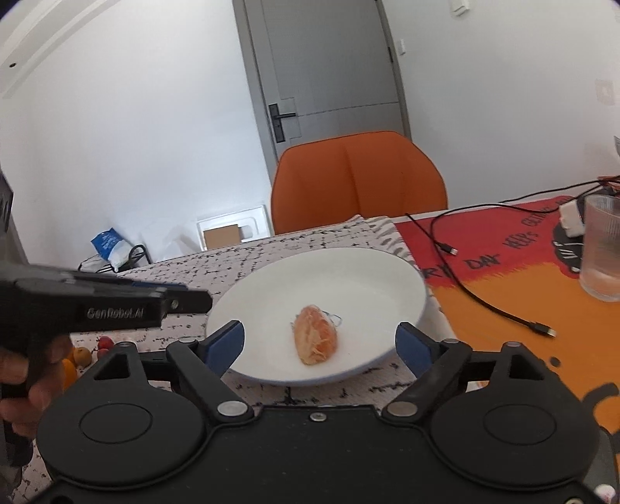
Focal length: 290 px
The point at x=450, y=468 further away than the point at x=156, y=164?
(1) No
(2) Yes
1
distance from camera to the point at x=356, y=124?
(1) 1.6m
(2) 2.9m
1
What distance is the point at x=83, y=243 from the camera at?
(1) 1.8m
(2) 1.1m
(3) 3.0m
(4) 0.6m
1
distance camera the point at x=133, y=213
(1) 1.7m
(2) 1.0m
1
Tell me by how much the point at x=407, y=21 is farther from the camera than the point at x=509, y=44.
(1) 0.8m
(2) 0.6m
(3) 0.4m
2
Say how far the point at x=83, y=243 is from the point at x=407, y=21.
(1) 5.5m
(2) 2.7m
2
